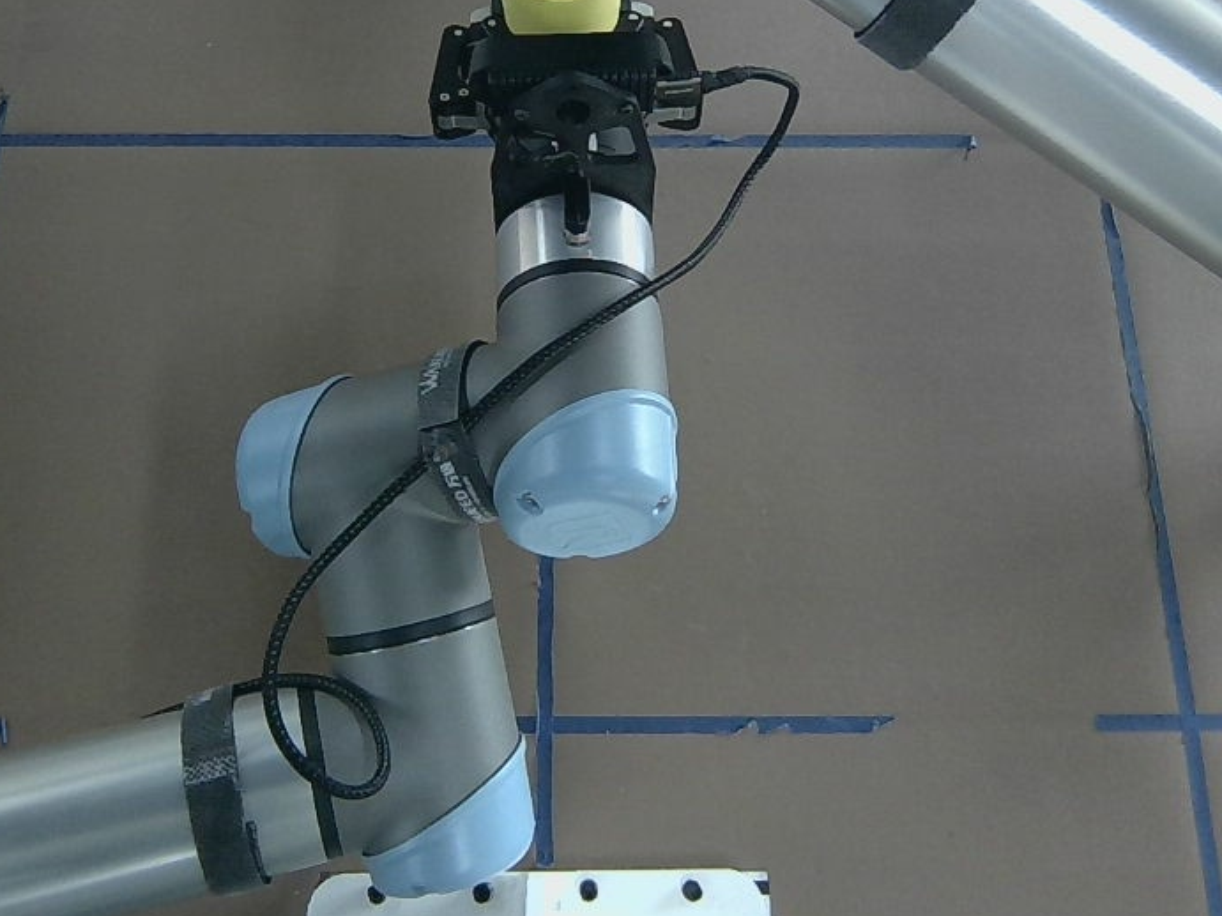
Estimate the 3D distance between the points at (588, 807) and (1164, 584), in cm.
39.1
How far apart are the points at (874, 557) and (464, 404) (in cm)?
38.6
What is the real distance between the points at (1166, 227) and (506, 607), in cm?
48.7
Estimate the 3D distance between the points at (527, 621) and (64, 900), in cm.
34.3
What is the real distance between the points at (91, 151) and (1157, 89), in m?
0.731
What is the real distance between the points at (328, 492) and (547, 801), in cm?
31.4
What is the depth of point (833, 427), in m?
0.824
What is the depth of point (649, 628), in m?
0.777
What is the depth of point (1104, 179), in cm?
42.3
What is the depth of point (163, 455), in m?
0.816
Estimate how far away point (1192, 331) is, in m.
0.851
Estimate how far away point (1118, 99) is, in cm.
39.9
